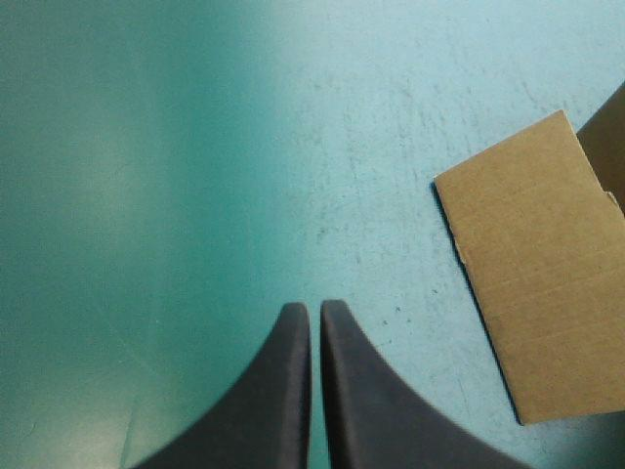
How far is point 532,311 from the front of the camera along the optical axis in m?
0.309

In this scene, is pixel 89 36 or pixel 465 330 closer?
pixel 465 330

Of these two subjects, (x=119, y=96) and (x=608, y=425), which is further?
(x=119, y=96)

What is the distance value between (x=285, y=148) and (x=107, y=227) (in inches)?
5.91

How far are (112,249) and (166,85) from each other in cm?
15.0

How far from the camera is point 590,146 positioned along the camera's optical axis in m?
0.370

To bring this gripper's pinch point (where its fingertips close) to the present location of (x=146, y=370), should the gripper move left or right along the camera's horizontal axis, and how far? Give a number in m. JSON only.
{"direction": "left", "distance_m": 0.111}

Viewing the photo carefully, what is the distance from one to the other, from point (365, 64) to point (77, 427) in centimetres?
35.1

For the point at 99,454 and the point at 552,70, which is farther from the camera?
the point at 552,70

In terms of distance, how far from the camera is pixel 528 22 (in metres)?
0.434

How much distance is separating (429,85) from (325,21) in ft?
0.370

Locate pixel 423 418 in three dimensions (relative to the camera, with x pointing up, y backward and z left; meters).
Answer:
(-0.030, -0.069, -0.016)

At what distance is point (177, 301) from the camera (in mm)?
347

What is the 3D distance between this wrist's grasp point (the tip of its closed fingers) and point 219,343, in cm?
23.3

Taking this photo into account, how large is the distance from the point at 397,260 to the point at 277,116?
0.155m

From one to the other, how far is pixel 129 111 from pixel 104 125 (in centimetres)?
2.3

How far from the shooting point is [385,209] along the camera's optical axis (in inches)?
14.57

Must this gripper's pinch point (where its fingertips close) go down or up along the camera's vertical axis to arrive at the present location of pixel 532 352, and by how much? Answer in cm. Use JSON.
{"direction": "down", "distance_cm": 5.8}

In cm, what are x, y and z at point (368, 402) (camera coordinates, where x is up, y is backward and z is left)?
(-2.9, -7.4, -0.9)

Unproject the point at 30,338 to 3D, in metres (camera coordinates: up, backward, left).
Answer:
(-0.090, -0.341, 0.194)

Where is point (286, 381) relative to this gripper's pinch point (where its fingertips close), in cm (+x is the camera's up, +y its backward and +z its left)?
(0.3, 3.9, 0.5)

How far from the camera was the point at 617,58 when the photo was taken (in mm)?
417

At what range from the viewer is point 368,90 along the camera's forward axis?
411mm

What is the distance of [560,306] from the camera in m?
0.296

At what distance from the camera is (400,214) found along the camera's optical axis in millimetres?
369
